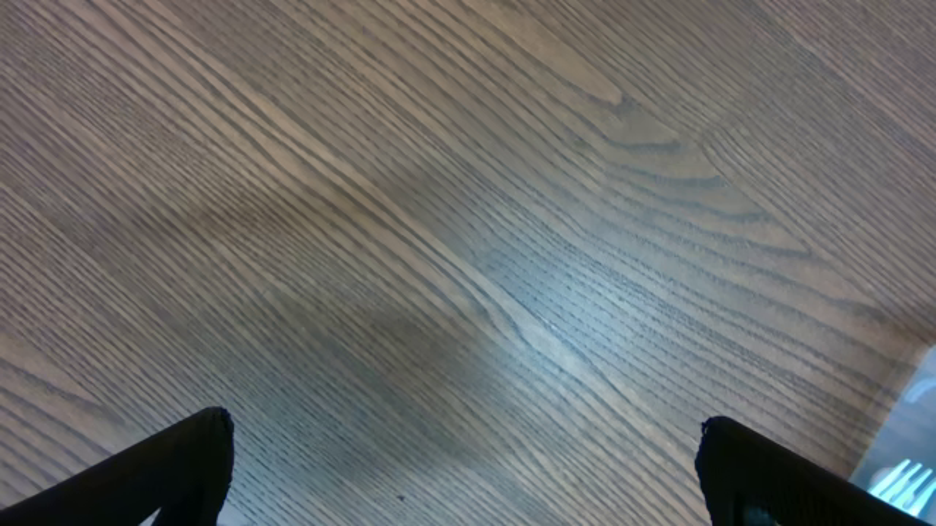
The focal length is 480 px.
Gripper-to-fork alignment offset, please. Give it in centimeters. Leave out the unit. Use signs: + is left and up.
[-22.8, -14.5]
